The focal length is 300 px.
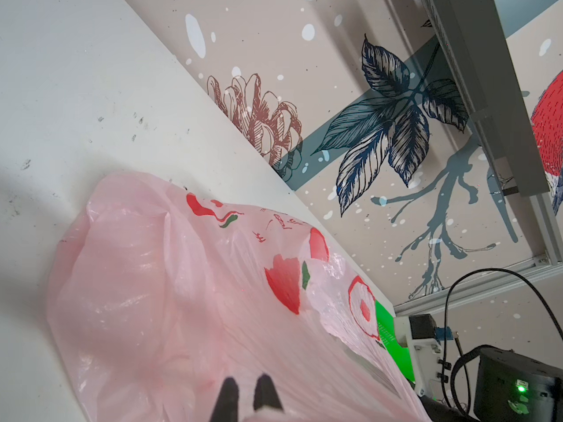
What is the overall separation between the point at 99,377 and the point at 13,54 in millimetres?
286

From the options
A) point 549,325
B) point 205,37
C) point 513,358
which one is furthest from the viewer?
point 549,325

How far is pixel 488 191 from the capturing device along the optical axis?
755 mm

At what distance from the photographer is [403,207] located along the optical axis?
781 millimetres

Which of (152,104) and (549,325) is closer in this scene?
(152,104)

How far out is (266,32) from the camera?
0.53 metres

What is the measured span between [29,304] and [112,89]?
0.26 m

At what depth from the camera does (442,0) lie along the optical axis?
15.52 inches

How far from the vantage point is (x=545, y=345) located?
766 mm

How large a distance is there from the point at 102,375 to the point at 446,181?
0.76 metres

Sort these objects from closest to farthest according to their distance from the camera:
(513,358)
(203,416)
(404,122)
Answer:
(203,416), (513,358), (404,122)

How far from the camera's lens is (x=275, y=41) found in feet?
1.78

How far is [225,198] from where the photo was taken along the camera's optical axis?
451mm

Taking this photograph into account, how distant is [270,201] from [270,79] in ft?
0.71

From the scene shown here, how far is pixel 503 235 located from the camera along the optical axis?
32.86 inches

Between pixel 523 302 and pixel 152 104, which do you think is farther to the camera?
pixel 523 302

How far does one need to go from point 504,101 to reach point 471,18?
12.3 centimetres

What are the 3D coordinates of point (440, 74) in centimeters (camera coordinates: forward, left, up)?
(59.7, -28.7, 23.4)

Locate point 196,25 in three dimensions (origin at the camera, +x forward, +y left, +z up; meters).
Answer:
(0.516, 0.153, 0.303)

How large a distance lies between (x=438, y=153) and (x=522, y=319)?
47.6 cm

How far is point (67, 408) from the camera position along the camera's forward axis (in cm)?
17.5

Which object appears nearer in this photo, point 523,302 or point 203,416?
point 203,416

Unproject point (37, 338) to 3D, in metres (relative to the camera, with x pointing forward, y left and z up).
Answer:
(0.177, 0.163, -0.080)
